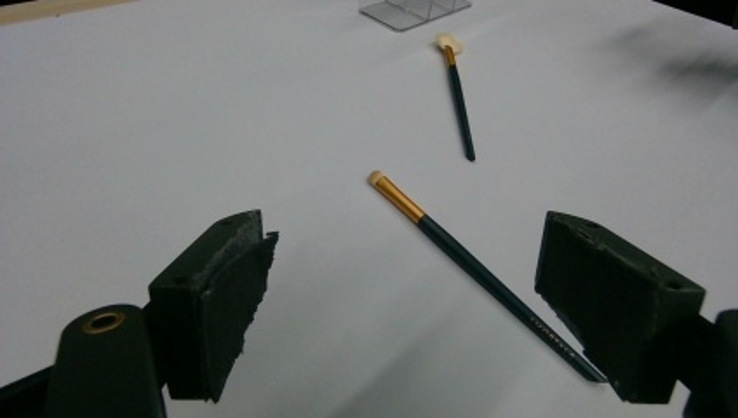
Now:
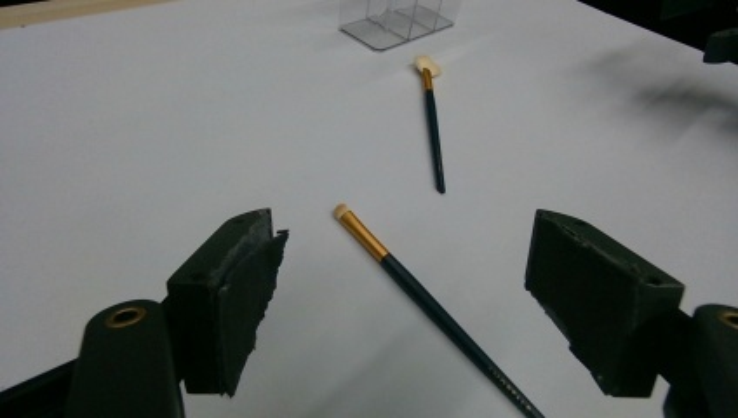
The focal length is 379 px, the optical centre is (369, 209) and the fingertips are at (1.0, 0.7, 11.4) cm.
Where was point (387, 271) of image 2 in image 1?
[426, 232]
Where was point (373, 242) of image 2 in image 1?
[409, 205]
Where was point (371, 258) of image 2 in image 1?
[408, 220]
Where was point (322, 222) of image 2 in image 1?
[357, 188]
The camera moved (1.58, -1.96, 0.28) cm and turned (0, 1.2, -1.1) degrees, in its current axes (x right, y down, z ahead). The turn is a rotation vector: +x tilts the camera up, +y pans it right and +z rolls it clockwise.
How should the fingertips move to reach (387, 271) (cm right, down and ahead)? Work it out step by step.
Same point in image 1: (426, 232)
Lens distortion: small
Corrected for the turn = (426, 232) rotated by (0, -1.2, 1.1) degrees = (417, 233)
Parallax in y = 233 − 271 = -38 px
Pixels from centre = 233 − 209 = 24 px
Depth = (focal length × move down − pixels from centre × move ahead) / parallax = (379 × (-1.96) − 24 × 0.28) / (-38) = (-742.84 − 6.72) / (-38) = -749.56 / (-38) = 19.7 cm
Right of the camera = (x − centre x) × depth / focal length = (387 − 369) × 19.7 / 379 = 0.9 cm
Down from the camera = (y − centre y) × depth / focal length = (271 − 209) × 19.7 / 379 = 3.2 cm
From the fingertips = (right, down, depth) − fingertips = (0.9, 3.2, 19.7) − (1.0, 0.7, 11.4) = (-0.1, 2.5, 8.3) cm
Would the fingertips close on that exact spot? no
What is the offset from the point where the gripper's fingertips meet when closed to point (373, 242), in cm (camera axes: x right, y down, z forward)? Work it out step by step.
Same point in image 1: (409, 205)
Lens distortion: small
Corrected for the turn = (409, 205) rotated by (0, -1.2, 1.1) degrees = (401, 206)
Parallax in y = 206 − 242 = -36 px
Pixels from centre = 206 − 209 = -3 px
Depth = (focal length × move down − pixels from centre × move ahead) / parallax = (379 × (-1.96) − (-3) × 0.28) / (-36) = (-742.84 − (-0.84)) / (-36) = -742 / (-36) = 20.6 cm
Right of the camera = (x − centre x) × depth / focal length = (373 − 369) × 20.6 / 379 = 0.2 cm
Down from the camera = (y − centre y) × depth / focal length = (242 − 209) × 20.6 / 379 = 1.8 cm
From the fingertips = (right, down, depth) − fingertips = (0.2, 1.8, 20.6) − (1.0, 0.7, 11.4) = (-0.8, 1.1, 9.2) cm
Would the fingertips close on that exact spot? no
